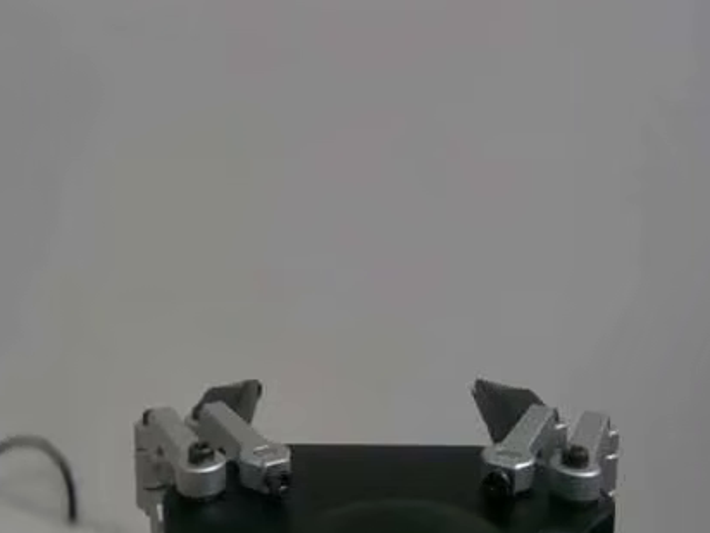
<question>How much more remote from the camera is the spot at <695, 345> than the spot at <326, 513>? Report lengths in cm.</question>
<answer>Approx. 27.3 centimetres</answer>
